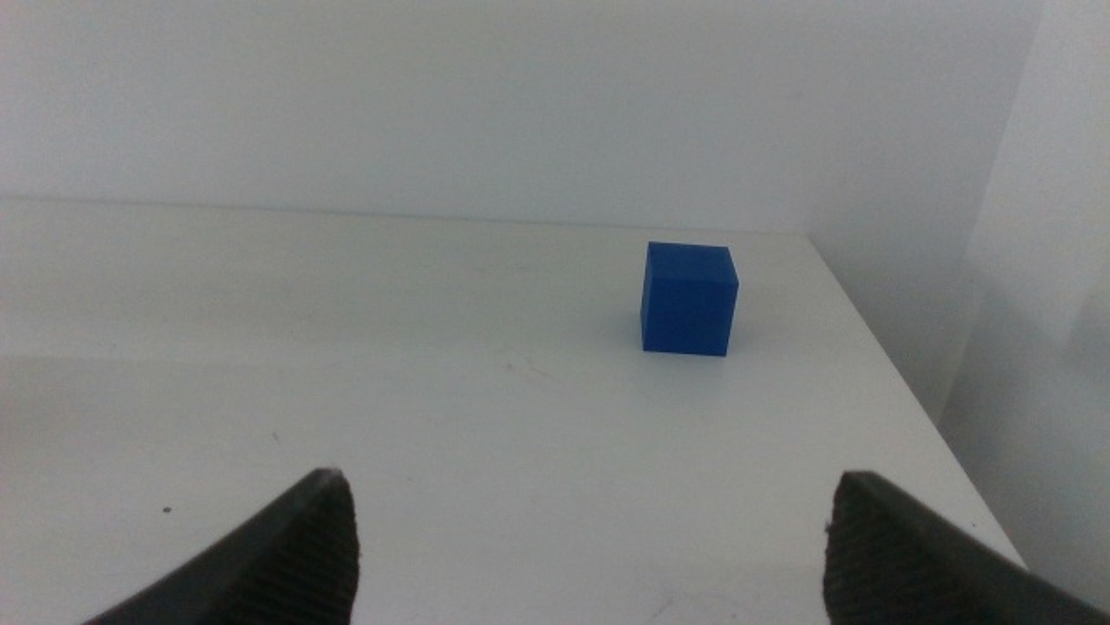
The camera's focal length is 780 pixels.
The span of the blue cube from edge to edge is 5 centimetres.
